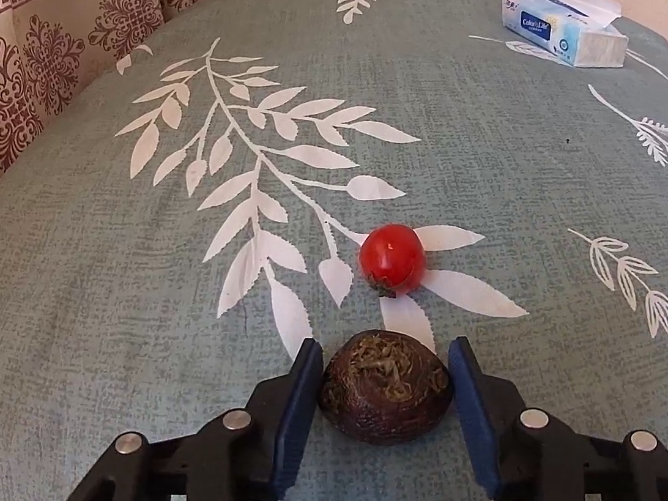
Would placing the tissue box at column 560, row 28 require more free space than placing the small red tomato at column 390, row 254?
yes
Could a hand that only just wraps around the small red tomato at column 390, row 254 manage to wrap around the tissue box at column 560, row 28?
no
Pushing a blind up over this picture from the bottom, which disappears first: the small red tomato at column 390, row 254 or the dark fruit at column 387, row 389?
the dark fruit
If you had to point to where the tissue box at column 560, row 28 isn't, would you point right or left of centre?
left
